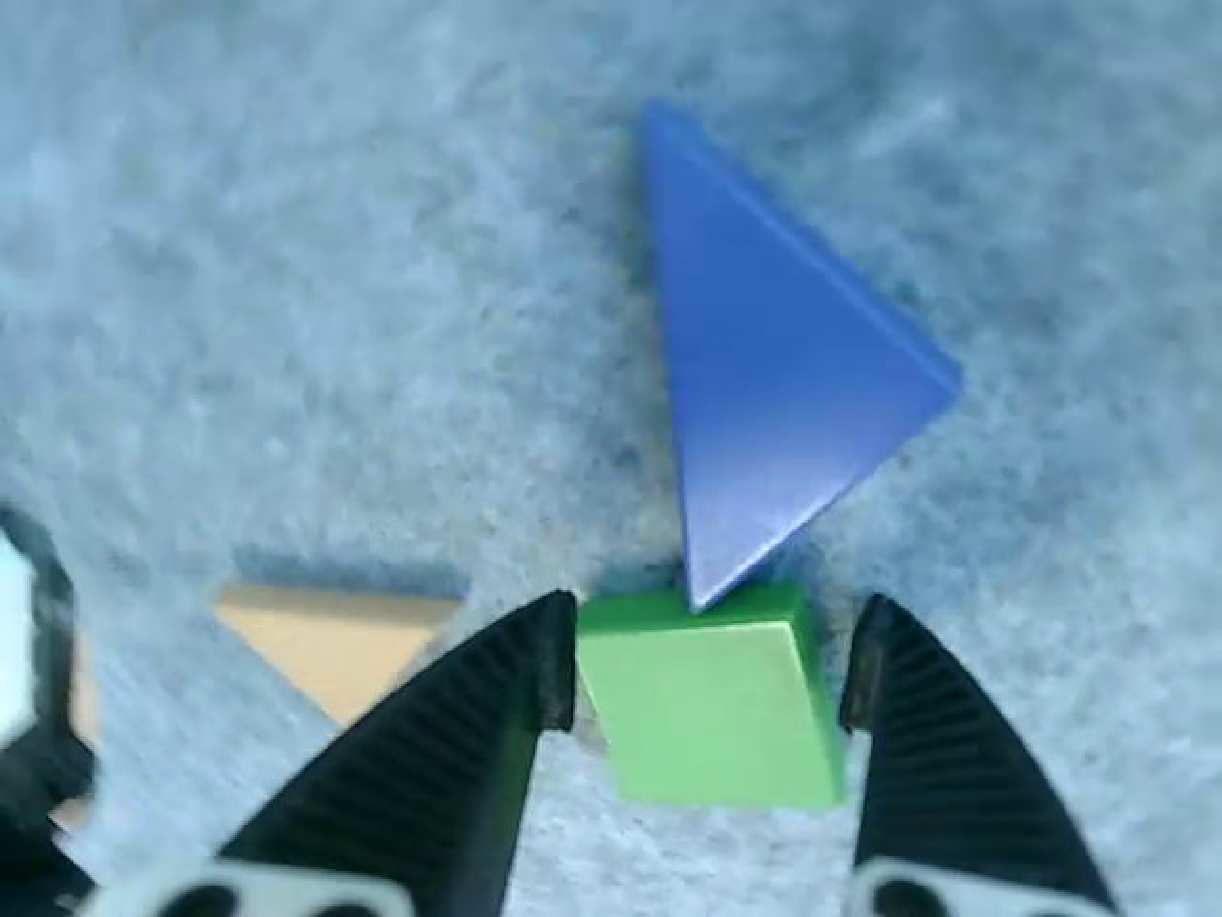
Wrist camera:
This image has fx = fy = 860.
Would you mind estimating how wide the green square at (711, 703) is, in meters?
0.035 meters
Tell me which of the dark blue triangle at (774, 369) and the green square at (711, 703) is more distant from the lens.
the green square
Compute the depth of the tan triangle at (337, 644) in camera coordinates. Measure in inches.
5.7 inches
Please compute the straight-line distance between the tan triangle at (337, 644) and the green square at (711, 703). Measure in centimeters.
6.4 centimeters
